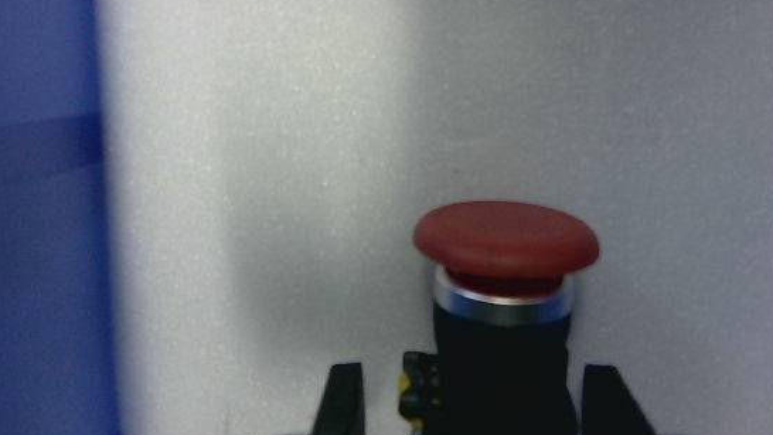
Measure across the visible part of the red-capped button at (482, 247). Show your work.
True size ~ 3.6 cm
Opposite edges: (418, 247), (598, 247)
Apparent size = 598 - 418 = 180 px
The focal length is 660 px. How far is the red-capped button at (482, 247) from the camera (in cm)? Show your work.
Depth = focal length * true size / apparent size = 660 * 3.6 / 180 = 13.2 cm
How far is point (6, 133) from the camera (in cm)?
12.3
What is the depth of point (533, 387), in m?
0.134
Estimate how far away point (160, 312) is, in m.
0.161
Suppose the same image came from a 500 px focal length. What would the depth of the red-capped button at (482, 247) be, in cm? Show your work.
Depth = focal length * true size / apparent size = 500 * 3.6 / 180 = 10.0 cm
